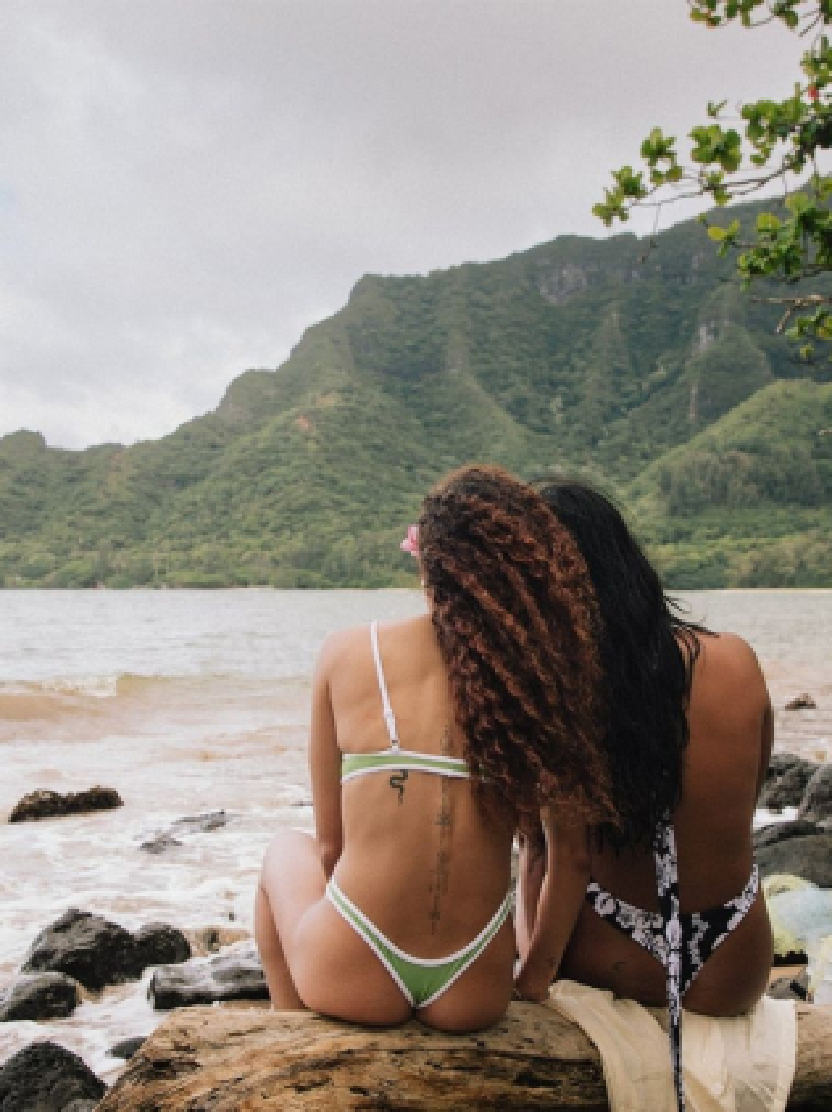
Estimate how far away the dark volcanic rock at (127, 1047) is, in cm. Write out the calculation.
Edge pixels: (111, 1057), (146, 1036)
Actual size ≈ 17.9 cm
Size in pixels = √((146 - 111)² + (1057 - 1036)²) = 41 px
Focal length ≈ 970 px
Distance from the camera = focal length × actual size / size in pixels = 970 × 17.9 / 41 = 423.5 cm
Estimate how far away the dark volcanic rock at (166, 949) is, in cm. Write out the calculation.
Edge pixels: (136, 952), (189, 942)
Actual size ≈ 29.9 cm
Size in pixels = √((189 - 136)² + (952 - 942)²) = 54 px
Distance from the camera = focal length × actual size / size in pixels = 970 × 29.9 / 54 = 537.1 cm
